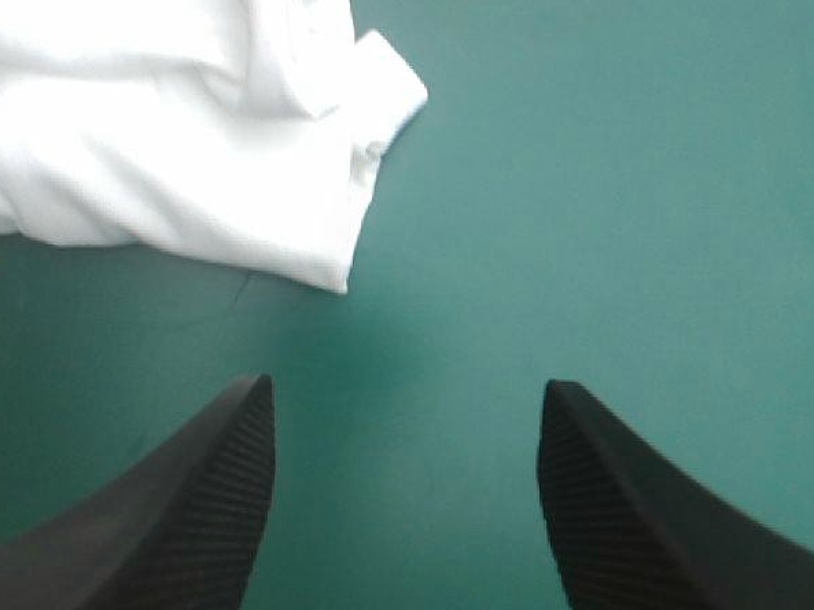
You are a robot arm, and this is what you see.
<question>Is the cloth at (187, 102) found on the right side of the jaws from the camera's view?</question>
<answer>No</answer>
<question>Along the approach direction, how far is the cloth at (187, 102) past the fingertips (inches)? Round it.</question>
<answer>5 in from the fingertips.</answer>
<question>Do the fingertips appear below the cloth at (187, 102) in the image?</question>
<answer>Yes.</answer>
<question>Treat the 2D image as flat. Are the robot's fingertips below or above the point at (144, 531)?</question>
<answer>In the 2D image, the robot's fingertips are above the point at (144, 531).</answer>
